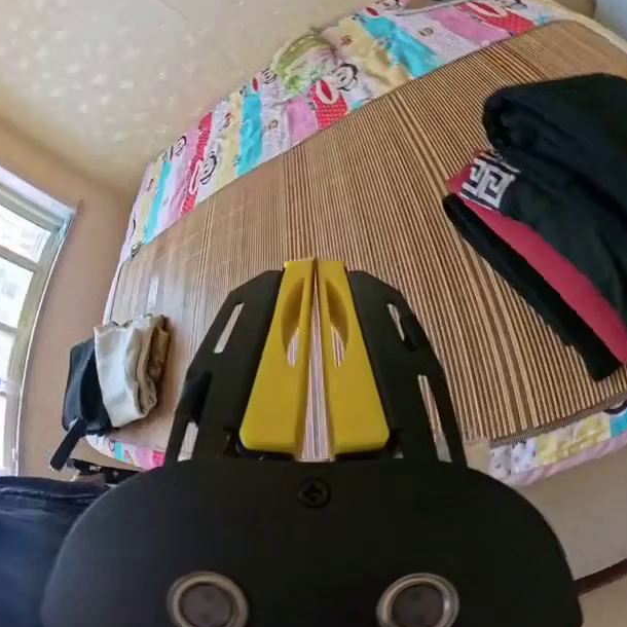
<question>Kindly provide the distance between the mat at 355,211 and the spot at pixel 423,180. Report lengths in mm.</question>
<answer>roughly 171mm</answer>
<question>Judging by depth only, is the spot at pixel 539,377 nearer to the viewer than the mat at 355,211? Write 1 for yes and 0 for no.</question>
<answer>1</answer>
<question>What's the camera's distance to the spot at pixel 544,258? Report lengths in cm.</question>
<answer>roughly 32.6cm</answer>
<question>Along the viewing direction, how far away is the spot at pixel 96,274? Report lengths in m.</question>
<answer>roughly 1.572m</answer>
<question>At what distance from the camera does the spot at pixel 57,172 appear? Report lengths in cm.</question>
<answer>roughly 138.9cm</answer>
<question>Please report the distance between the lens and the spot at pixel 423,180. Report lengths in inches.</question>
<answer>roughly 21.4in</answer>
